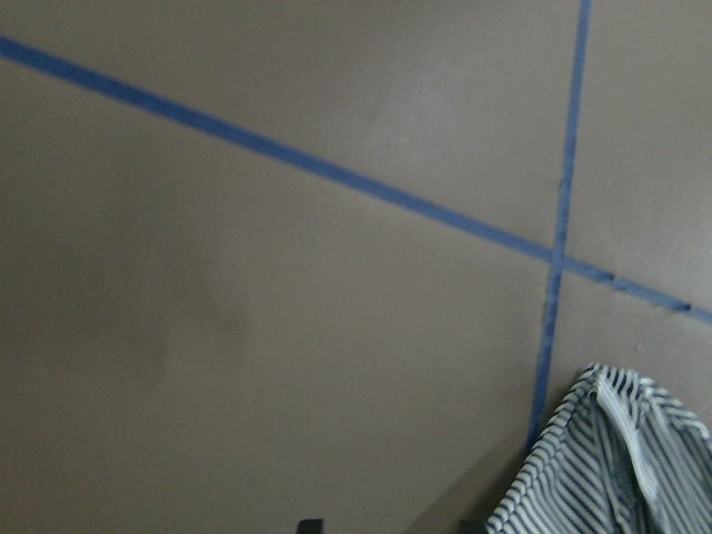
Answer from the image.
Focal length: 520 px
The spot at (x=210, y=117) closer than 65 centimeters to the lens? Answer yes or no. yes
